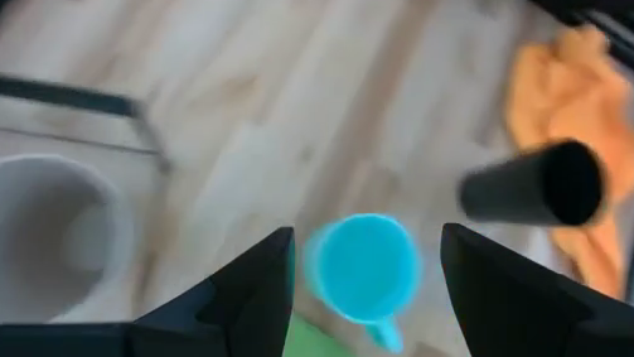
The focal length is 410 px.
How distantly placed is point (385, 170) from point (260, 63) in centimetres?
17.2

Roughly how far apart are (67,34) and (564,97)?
0.527m

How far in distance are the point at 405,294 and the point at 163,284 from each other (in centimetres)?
21.2

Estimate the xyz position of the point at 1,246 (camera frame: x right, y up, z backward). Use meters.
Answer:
(-0.170, -0.037, -0.224)

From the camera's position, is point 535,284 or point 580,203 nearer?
point 535,284

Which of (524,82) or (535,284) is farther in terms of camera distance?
(524,82)

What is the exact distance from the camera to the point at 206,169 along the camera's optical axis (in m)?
0.391

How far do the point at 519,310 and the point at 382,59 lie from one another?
1.369 ft

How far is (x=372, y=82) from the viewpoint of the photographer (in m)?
0.447

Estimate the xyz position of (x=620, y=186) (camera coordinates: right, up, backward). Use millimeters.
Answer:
(363, -9, -473)

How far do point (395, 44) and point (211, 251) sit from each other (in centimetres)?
30.0

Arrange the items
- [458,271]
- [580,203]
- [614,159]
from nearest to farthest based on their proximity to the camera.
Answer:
[458,271]
[580,203]
[614,159]

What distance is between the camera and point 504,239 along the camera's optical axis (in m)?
0.461

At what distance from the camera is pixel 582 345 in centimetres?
5.4

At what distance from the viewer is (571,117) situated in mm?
460

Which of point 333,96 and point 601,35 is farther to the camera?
point 601,35

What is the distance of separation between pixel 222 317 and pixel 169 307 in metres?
0.010

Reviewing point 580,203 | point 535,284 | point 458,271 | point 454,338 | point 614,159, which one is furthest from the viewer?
point 614,159

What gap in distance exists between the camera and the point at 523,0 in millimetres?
516

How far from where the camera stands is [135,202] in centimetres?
33.3

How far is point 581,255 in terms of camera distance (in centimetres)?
46.7

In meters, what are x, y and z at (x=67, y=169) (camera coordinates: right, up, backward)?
(-0.133, 0.005, -0.221)

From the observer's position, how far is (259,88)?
16.35 inches
